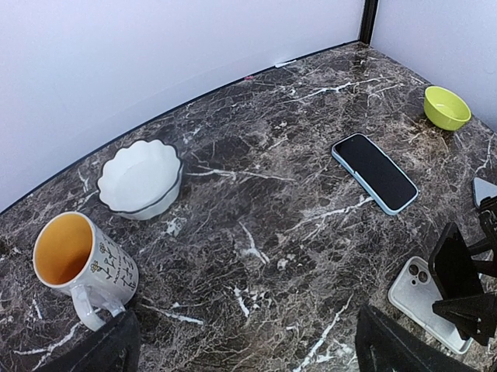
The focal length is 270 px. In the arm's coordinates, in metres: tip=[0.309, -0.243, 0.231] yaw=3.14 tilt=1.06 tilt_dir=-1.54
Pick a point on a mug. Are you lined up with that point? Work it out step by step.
Mug: pixel (78, 260)
Spot straight below the gripper: (259, 347)
Gap right in the image ≈ -0.218 m
Gap up in the image ≈ 0.083 m
Image right, in the arm's axes = (cos(yaw), sin(yaw)) = (cos(3.14), sin(3.14)) = (-1.000, 0.002)
Image up, in the arm's axes = (-sin(yaw), cos(yaw)) = (-0.002, -1.000)
Move = gap right × image right + gap up × image up = -0.218 × (-1.000, 0.002) + 0.083 × (-0.002, -1.000) = (0.218, -0.083) m
Goal = tip + move = (0.309, -0.243) + (0.218, -0.083) = (0.527, -0.326) m
Distance to move = √(0.218² + (-0.083)²) = 0.233 m
Lined up (within 0.02 m)? 0.233 ≥ 0.02, so no
